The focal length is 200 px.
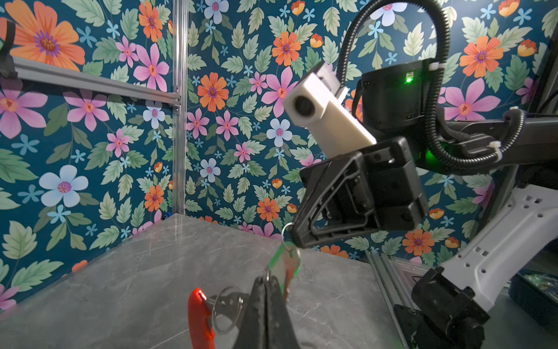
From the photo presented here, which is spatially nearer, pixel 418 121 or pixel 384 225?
pixel 384 225

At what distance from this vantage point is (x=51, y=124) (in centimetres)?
39.0

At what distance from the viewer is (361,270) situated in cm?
57.6

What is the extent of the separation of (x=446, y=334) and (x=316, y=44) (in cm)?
67.7

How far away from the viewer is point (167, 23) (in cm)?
61.8

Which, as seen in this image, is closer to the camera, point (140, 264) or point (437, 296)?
point (437, 296)

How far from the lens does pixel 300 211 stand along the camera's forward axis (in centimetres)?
15.6

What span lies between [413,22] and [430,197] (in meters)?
0.461

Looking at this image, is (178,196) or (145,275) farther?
(178,196)

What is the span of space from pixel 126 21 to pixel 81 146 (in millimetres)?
313

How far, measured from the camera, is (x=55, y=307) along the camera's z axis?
36.3 cm

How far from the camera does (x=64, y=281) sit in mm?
415

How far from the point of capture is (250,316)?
0.070 m

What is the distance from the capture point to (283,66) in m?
0.613

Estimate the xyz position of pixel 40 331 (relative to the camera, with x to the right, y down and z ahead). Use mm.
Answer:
(-378, 241, 323)

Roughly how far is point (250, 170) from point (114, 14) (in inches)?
20.37

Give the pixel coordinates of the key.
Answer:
[285, 265]

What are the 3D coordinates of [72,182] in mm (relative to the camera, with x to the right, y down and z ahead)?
(-441, 11, 441)
